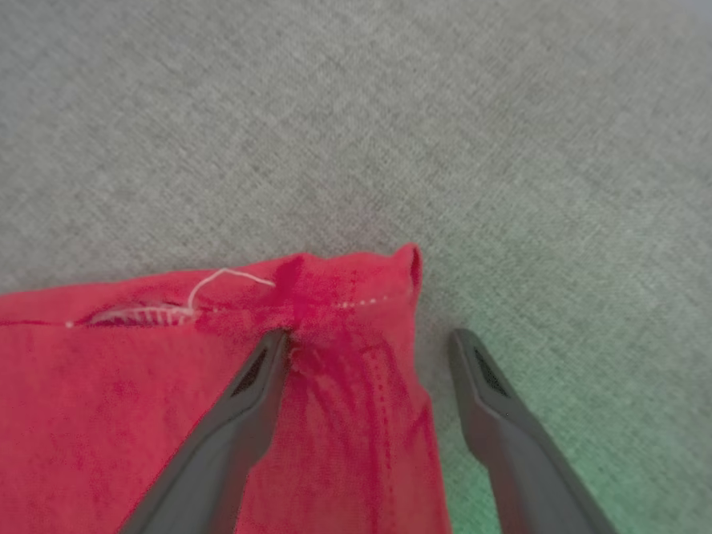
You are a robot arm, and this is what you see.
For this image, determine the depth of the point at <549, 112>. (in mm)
~113 millimetres
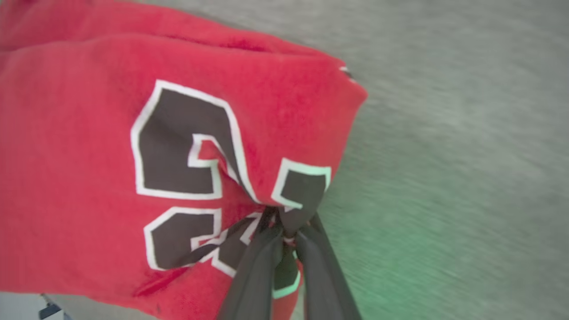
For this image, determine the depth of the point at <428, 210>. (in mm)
~97 millimetres
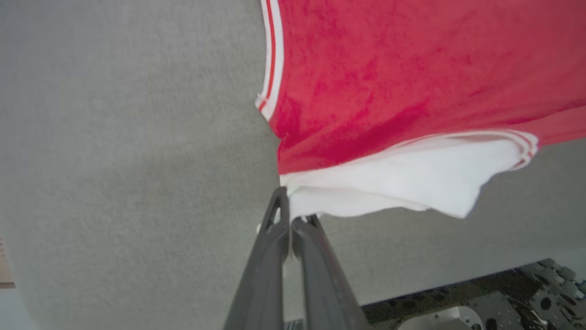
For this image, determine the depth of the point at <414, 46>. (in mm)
~187 millimetres
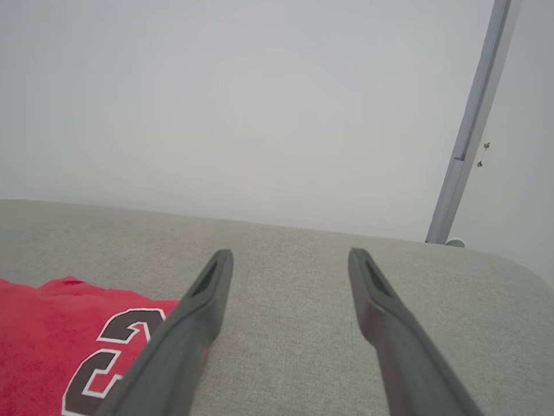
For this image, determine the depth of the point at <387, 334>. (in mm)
~73 millimetres
